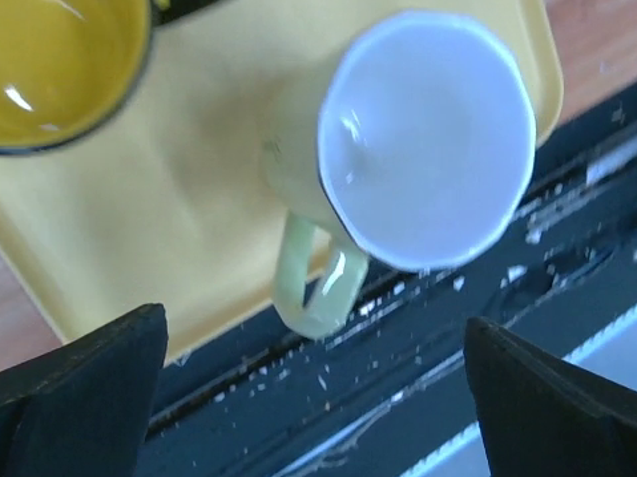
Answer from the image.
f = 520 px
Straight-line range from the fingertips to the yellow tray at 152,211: 0.133 m.
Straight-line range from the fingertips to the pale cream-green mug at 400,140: 0.113 m.
